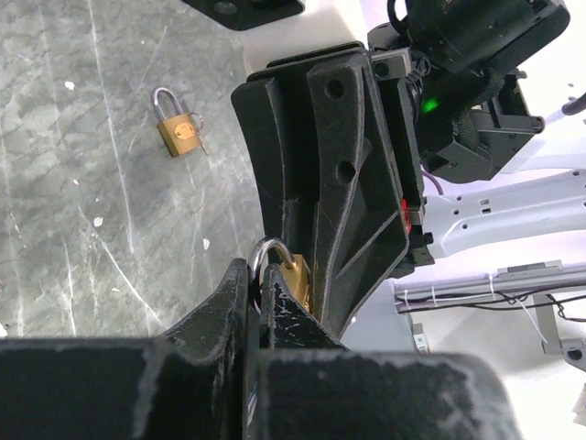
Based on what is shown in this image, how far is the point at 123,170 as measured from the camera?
285 mm

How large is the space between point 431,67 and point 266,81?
0.127m

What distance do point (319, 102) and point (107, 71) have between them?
8.37 inches

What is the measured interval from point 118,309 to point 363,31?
0.720 feet

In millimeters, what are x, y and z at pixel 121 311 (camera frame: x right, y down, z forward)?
(-114, 61, 258)

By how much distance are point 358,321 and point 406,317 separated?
30.1 centimetres

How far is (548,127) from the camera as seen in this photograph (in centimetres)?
27.6

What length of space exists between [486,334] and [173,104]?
995 millimetres

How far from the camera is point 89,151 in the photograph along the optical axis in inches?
10.40

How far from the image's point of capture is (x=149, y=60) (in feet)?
1.110

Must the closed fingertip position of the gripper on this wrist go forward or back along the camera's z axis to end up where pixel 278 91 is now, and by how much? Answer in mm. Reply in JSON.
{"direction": "forward", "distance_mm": 27}

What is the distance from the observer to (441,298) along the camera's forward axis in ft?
2.590

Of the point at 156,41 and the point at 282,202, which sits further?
the point at 156,41

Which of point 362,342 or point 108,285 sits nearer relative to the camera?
point 108,285

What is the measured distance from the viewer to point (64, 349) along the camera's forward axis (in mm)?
33

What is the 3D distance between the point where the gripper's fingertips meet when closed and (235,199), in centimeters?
26.4

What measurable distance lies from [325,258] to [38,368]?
0.454ft

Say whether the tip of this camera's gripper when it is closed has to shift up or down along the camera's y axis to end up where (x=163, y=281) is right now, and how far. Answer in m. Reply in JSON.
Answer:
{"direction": "down", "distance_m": 0.028}

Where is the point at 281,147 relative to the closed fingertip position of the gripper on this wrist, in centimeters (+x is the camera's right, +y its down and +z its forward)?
(0.6, -5.1, 2.9)

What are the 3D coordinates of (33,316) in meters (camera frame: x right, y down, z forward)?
(-0.142, 0.053, 0.209)

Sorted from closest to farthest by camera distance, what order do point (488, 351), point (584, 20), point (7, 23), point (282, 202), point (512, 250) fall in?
point (282, 202) → point (7, 23) → point (584, 20) → point (512, 250) → point (488, 351)

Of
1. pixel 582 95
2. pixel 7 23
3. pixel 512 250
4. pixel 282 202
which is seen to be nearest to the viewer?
pixel 282 202

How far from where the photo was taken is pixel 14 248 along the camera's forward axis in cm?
20.8

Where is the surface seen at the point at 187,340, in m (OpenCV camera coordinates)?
(-0.021, 0.023, 0.076)

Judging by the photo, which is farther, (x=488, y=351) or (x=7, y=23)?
(x=488, y=351)

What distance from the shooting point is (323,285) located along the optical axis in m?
0.164

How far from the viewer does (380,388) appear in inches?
1.26
